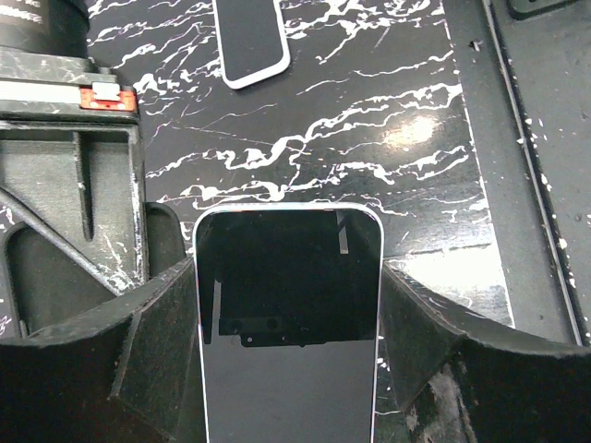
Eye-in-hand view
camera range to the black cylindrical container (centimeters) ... 14.6
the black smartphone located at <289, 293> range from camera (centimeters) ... 14.5
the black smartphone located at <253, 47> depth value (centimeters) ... 38.5
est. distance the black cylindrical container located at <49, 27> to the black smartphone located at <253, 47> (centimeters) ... 26.9
